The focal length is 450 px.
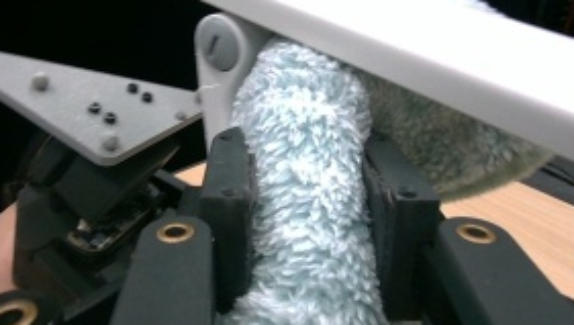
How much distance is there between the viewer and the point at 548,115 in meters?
0.083

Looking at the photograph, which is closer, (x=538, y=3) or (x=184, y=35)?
(x=184, y=35)

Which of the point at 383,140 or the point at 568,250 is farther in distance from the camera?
the point at 568,250

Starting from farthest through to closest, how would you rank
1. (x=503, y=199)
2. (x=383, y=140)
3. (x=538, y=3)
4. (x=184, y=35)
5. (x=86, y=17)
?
1. (x=538, y=3)
2. (x=184, y=35)
3. (x=86, y=17)
4. (x=503, y=199)
5. (x=383, y=140)

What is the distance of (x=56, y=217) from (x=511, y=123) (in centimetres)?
15.7

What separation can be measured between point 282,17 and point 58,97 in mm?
99

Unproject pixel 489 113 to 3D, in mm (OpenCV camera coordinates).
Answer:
(40, -10, 90)

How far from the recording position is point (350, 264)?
77 millimetres

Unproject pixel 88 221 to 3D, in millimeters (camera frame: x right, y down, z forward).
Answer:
(-77, 23, 169)

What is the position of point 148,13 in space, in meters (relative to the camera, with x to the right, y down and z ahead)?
(-0.369, -0.396, 1.134)

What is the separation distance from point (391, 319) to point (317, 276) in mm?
16

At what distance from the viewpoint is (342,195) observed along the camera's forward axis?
0.083 meters

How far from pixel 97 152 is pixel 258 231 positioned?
0.280 feet

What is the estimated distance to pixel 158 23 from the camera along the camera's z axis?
1.168 m

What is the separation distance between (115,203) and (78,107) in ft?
0.134

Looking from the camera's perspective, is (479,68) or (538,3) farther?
(538,3)

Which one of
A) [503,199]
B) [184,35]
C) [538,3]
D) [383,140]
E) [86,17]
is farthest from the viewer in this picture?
[538,3]

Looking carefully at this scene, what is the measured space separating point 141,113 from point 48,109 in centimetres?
3.2

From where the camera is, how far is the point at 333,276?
7.5cm

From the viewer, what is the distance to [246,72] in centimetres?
10.3

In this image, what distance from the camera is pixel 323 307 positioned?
0.073 meters

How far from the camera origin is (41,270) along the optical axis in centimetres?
16.2

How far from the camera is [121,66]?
1147mm
